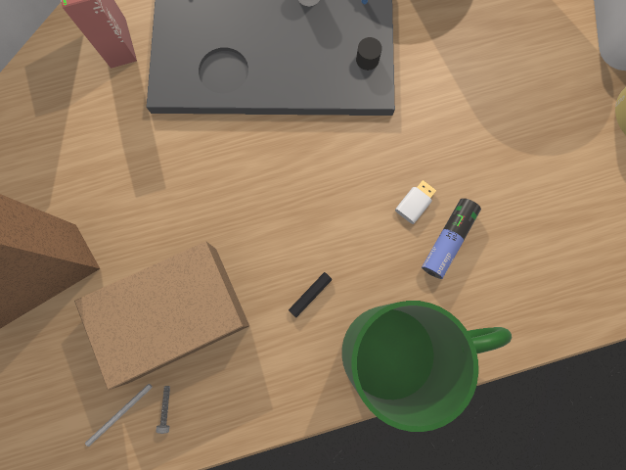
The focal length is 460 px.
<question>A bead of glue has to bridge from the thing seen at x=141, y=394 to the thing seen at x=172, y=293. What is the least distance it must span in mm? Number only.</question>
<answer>7</answer>
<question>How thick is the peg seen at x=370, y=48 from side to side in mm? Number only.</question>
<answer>20</answer>
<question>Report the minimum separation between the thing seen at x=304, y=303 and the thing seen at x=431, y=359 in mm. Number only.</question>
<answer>34</answer>
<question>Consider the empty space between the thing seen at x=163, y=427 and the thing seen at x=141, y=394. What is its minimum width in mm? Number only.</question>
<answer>10</answer>
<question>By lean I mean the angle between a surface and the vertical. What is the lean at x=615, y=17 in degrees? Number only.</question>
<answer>0</answer>
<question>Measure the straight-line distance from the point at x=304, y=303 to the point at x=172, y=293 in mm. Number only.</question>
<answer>99</answer>
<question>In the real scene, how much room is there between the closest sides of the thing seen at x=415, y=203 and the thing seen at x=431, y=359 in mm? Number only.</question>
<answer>68</answer>
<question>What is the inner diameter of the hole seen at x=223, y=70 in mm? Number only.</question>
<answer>42</answer>
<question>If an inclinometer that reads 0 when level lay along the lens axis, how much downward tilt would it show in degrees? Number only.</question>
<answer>79</answer>
